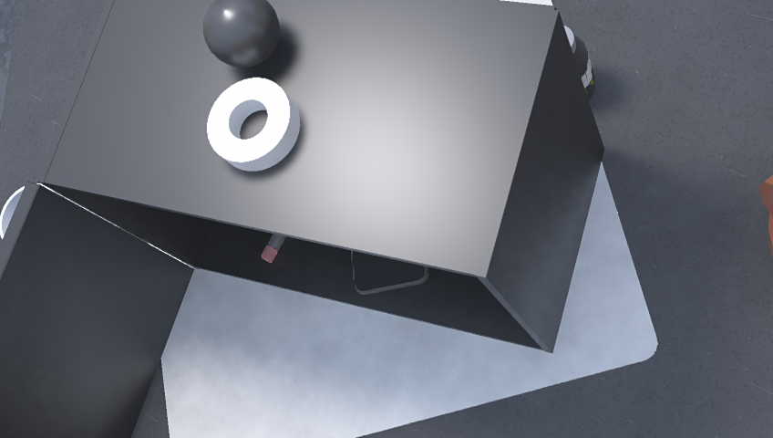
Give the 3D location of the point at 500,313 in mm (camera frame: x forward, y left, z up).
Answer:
(899, -103, -85)

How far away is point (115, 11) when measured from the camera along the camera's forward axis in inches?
32.68

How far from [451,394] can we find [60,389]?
1.129 ft

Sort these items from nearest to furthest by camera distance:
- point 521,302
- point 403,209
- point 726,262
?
point 403,209 → point 521,302 → point 726,262

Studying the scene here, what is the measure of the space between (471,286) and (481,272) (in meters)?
0.264

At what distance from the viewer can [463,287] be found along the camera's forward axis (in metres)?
0.918

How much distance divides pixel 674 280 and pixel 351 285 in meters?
0.297

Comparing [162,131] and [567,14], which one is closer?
[162,131]

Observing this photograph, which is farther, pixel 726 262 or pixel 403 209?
pixel 726 262

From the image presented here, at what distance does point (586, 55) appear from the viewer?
0.889 m

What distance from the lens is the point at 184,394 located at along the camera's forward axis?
3.229 ft

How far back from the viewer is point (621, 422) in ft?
2.772

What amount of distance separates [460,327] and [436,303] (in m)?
0.033

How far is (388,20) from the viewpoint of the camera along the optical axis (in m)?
0.740

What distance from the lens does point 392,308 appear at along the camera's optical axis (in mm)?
934

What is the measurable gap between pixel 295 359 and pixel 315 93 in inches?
12.46

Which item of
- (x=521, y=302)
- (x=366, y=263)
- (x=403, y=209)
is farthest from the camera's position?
(x=366, y=263)

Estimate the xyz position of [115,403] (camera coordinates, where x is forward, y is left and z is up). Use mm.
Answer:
(950, 258, -175)

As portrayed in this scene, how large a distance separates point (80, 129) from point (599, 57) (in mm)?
483

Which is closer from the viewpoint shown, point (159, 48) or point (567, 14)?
point (159, 48)

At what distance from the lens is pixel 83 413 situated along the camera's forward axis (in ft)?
2.984

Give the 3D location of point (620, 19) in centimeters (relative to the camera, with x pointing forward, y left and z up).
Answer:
(96.3, -22.5, 19.2)

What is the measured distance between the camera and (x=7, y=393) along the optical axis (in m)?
0.816
